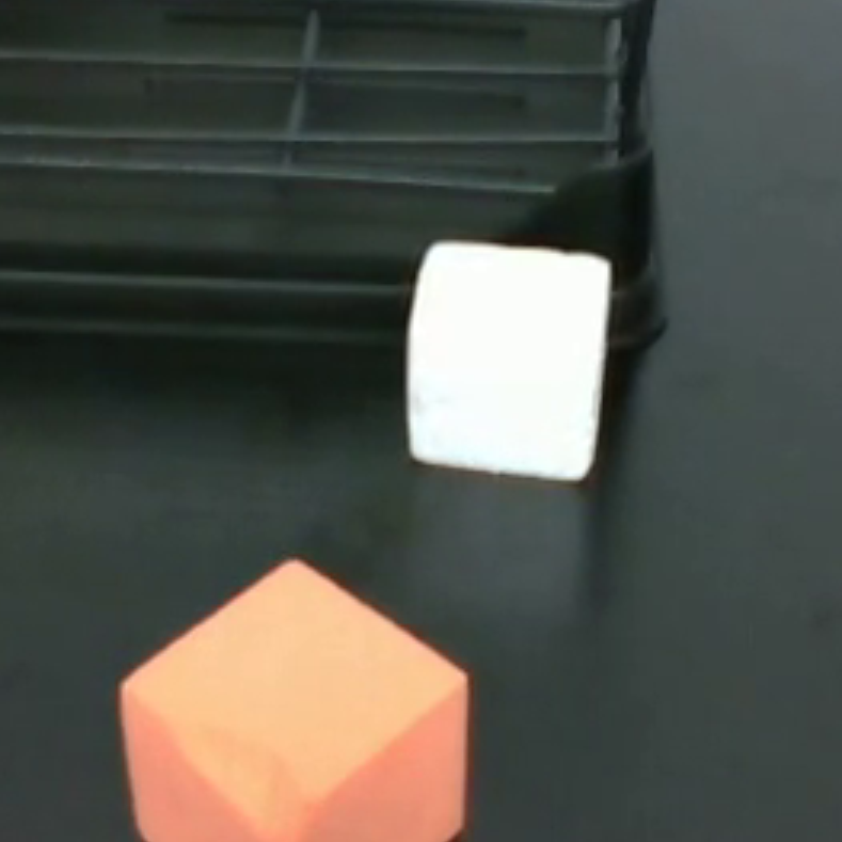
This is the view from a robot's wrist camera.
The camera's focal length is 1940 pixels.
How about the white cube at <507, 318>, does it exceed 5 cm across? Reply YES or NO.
NO
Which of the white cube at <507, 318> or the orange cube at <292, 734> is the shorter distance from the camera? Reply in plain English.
Looking at the white cube at <507, 318> and the orange cube at <292, 734>, what sits nearer the lens is the orange cube.
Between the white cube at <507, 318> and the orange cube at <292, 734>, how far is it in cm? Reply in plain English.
A string stretched from the orange cube at <292, 734> to the white cube at <507, 318> would measure 11.0 cm.
